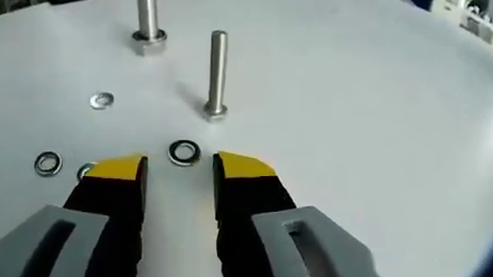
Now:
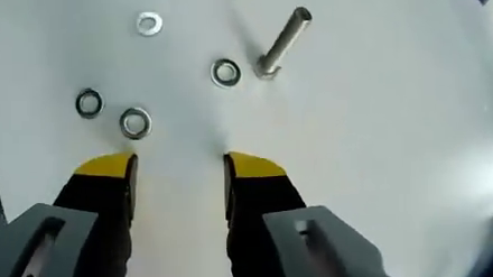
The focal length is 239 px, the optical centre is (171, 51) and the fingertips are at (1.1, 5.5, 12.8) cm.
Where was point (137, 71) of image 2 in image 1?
[93, 134]
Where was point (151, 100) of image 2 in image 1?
[108, 154]
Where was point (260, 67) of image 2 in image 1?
[207, 111]
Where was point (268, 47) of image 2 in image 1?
[207, 91]
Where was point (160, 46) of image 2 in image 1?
[114, 114]
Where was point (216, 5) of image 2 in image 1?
[160, 80]
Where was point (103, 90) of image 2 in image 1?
[61, 151]
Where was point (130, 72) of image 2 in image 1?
[86, 136]
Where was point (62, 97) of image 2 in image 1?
[20, 160]
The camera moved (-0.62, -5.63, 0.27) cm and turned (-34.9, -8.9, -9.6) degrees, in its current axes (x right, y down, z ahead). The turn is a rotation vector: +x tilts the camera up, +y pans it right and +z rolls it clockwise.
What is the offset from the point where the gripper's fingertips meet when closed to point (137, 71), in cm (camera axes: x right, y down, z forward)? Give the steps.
Same point in image 1: (93, 134)
Lens distortion: small
Corrected for the turn = (93, 134) rotated by (34.9, 8.9, 9.6) degrees = (134, -27)
Disparity in y = -27 - 71 = -98 px
Pixels from centre = -27 - 51 = -78 px
Depth = (focal length * move down - pixels from centre * move ahead) / disparity = (239 * (-5.63) - (-78) * 0.27) / (-98) = (-1345.57 - (-21.06)) / (-98) = -1324.51 / (-98) = 13.5 cm
Right of the camera = (x - centre x) * depth / focal length = (137 - 171) * 13.5 / 239 = -1.9 cm
Down from the camera = (y - centre y) * depth / focal length = (71 - 51) * 13.5 / 239 = 1.1 cm
From the fingertips = (right, down, depth) - fingertips = (-1.9, 1.1, 13.5) - (1.1, 5.5, 12.8) = (-3.0, -4.4, 0.7) cm
Between the fingers? no
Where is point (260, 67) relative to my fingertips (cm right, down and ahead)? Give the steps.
Same point in image 1: (207, 111)
Lens distortion: small
Corrected for the turn = (207, 111) rotated by (34.9, 8.9, 9.6) degrees = (251, -31)
Disparity in y = -31 - 67 = -98 px
Pixels from centre = -31 - 51 = -82 px
Depth = (focal length * move down - pixels from centre * move ahead) / disparity = (239 * (-5.63) - (-82) * 0.27) / (-98) = (-1345.57 - (-22.14)) / (-98) = -1323.43 / (-98) = 13.5 cm
Right of the camera ≈ 5.3 cm
Down from the camera ≈ 1.0 cm
From the fingertips = (right, down, depth) - fingertips = (5.3, 1.0, 13.5) - (1.1, 5.5, 12.8) = (4.2, -4.5, 0.7) cm
Between the fingers? no
